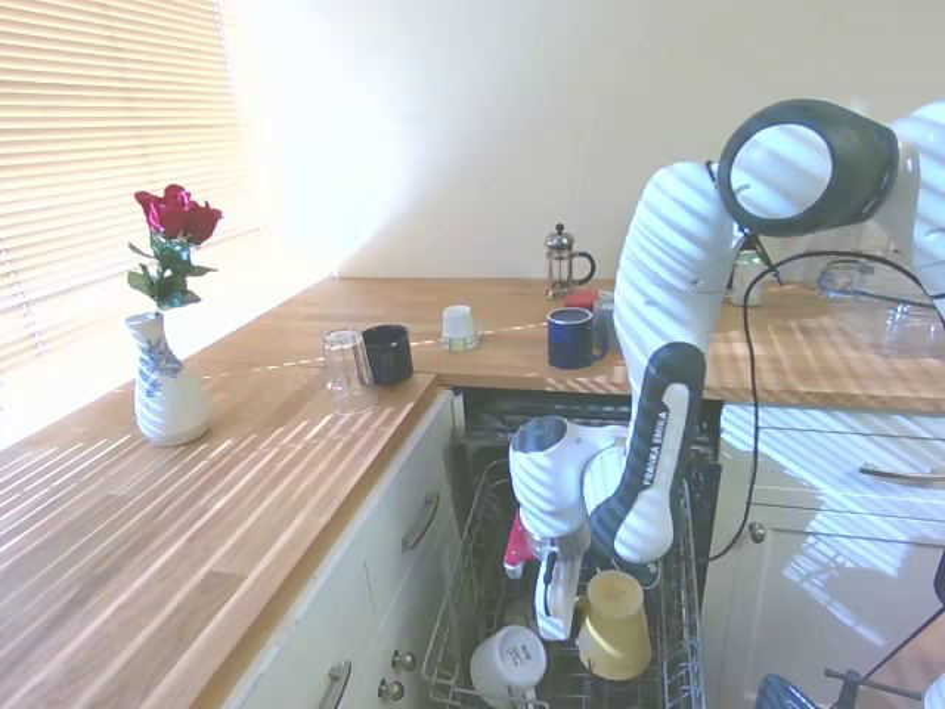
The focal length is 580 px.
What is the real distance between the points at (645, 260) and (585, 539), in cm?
30.8
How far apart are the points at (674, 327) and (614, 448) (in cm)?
19.1
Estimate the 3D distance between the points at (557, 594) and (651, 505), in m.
0.192
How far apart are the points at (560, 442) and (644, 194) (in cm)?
29.2
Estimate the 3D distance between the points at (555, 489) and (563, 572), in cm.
12.2
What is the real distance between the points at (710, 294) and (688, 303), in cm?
2.2
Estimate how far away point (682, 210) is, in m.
0.522
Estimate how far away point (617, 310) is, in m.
0.599
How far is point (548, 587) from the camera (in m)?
0.711
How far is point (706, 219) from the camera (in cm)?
52.1
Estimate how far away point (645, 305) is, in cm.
56.9
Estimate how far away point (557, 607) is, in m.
0.708
